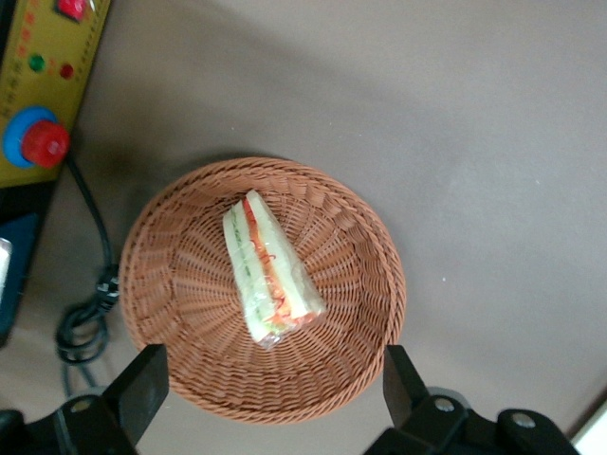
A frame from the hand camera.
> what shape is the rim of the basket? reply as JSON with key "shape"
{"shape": "round"}
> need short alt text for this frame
Wrapped sandwich in a wicker basket
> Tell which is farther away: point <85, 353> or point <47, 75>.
I think point <85, 353>.
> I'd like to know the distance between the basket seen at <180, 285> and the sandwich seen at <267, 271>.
Straight line: 151 millimetres.
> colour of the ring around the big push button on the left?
blue
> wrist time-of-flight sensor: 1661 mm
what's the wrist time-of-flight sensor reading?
The wrist time-of-flight sensor reads 1661 mm.
